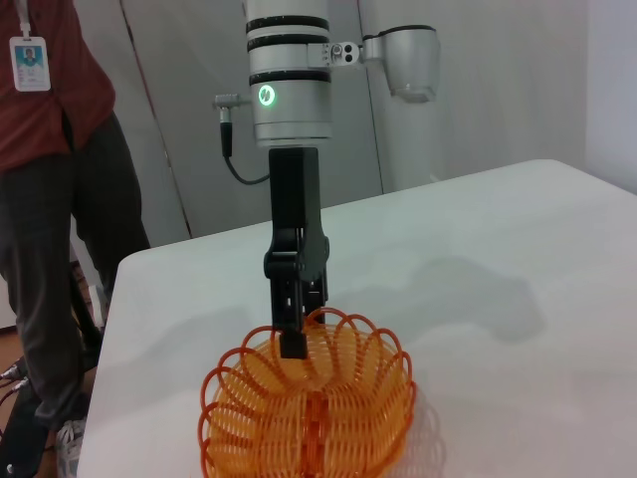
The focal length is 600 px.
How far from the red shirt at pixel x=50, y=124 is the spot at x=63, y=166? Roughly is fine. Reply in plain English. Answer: In the real scene, the spot at x=63, y=166 and the red shirt at pixel x=50, y=124 are separated by 0.1 m, point to point.
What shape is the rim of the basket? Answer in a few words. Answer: Round with looped edges
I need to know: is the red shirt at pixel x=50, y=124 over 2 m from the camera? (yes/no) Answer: no
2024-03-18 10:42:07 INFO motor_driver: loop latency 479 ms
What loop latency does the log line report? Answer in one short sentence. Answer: The reported loop latency is 479 ms.
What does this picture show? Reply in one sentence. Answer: A robot arm with a black gripper reaches down to an orange woven basket on a white table while a person stands to the left.
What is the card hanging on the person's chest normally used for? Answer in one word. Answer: Identification
